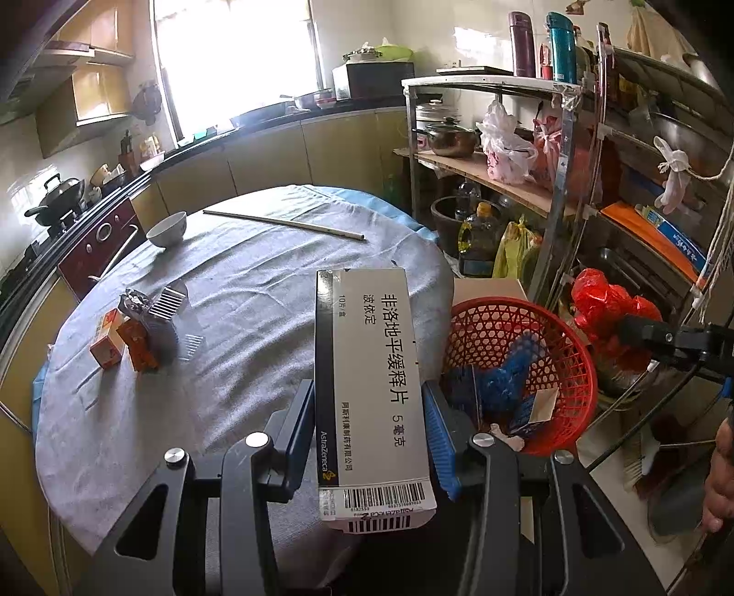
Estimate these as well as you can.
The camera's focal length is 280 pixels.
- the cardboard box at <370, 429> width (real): 4.3 centimeters
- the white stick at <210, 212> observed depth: 67.0 centimeters
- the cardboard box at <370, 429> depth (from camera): 10.3 centimeters
